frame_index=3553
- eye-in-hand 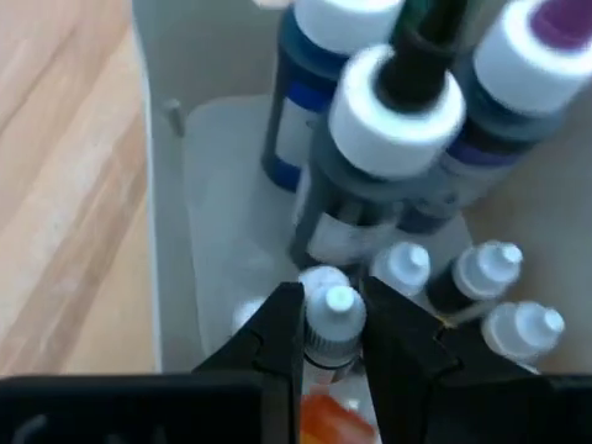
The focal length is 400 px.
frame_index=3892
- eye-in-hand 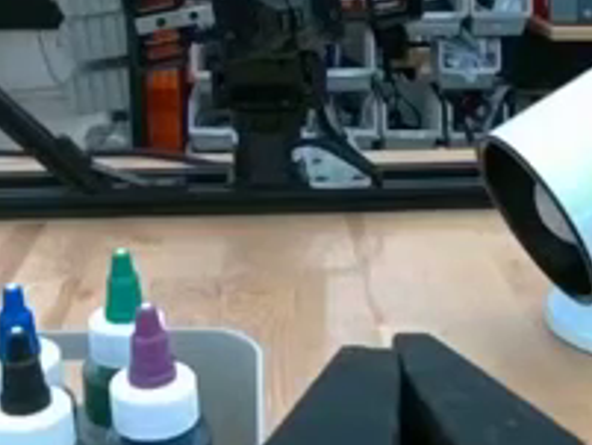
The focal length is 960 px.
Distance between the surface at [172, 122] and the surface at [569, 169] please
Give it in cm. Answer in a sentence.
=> The surface at [569, 169] lies at a distance from the surface at [172, 122] of about 216.3 cm.
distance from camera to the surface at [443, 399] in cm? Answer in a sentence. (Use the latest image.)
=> Measured from the camera, the surface at [443, 399] is 8.7 cm away.
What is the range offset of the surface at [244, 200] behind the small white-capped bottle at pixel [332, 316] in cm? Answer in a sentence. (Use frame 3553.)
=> The depth of the surface at [244, 200] exceeds that of the small white-capped bottle at pixel [332, 316] by 7.3 cm.
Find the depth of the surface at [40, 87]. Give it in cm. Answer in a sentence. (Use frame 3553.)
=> The camera is separated from the surface at [40, 87] by 17.5 cm.
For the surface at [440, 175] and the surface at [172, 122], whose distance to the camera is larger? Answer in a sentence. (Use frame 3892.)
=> Of the surface at [440, 175] and the surface at [172, 122], the more remote from the camera is the surface at [172, 122].
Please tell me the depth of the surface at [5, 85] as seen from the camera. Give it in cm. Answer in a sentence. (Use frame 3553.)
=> The range from the camera to the surface at [5, 85] is 17.3 cm.
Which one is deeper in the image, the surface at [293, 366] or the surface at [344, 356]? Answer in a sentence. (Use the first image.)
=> When the surface at [344, 356] and the surface at [293, 366] are compared by camera distance, the farther is the surface at [344, 356].
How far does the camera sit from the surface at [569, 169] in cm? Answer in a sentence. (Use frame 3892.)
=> The picture puts the surface at [569, 169] at a depth of 47.3 cm.
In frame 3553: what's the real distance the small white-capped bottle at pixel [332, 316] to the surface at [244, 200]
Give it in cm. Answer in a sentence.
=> The small white-capped bottle at pixel [332, 316] and the surface at [244, 200] sit about 8.4 cm from each other.
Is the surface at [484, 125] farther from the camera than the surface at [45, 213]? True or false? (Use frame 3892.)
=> true
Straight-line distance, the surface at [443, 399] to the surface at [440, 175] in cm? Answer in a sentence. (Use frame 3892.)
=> The distance separating the surface at [443, 399] and the surface at [440, 175] is roughly 72.5 cm.
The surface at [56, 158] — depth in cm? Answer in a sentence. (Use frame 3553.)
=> Relative to the camera, the surface at [56, 158] sits at a depth of 16.4 cm.
